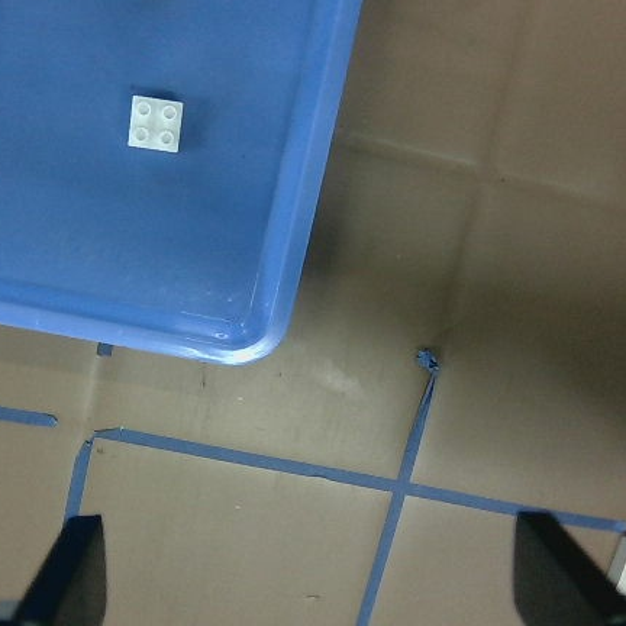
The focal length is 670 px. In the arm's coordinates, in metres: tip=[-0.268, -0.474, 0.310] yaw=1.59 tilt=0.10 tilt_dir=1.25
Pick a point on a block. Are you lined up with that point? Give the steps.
Block: at (155, 118)
Going straight down, the gripper lands at: (239, 298)
Offset right in the picture ≈ -0.051 m
Offset up in the picture ≈ 0.122 m
Picture right, in the arm's axes = (cos(yaw), sin(yaw)) = (cos(1.59), sin(1.59)) = (-0.019, 1.000)
Picture up, in the arm's axes = (-sin(yaw), cos(yaw)) = (-1.000, -0.019)
Move = offset right × picture right + offset up × picture up = -0.051 × (-0.019, 1.000) + 0.122 × (-1.000, -0.019) = (-0.121, -0.053) m
Goal = tip + move = (-0.268, -0.474) + (-0.121, -0.053) = (-0.389, -0.527) m
Distance to move = √((-0.121)² + (-0.053)²) = 0.132 m
Lined up (within 0.02 m)? 0.132 ≥ 0.02, so no
